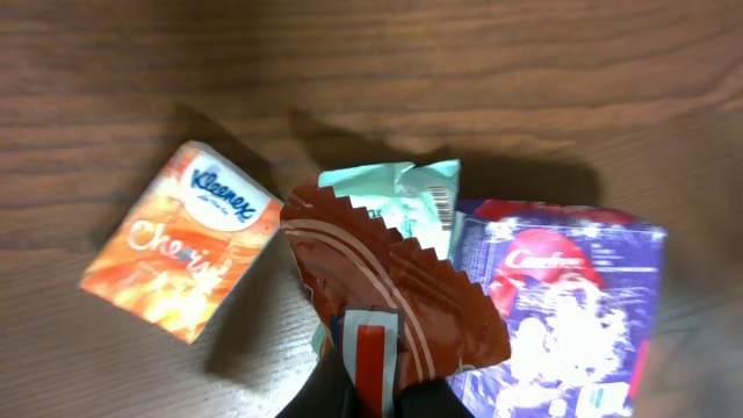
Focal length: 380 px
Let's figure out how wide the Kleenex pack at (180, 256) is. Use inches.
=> Around 2.0 inches, I'd say.
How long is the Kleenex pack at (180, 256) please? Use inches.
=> I'd say 2.9 inches.
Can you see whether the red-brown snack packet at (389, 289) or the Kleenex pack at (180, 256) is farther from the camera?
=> The more distant is the Kleenex pack.
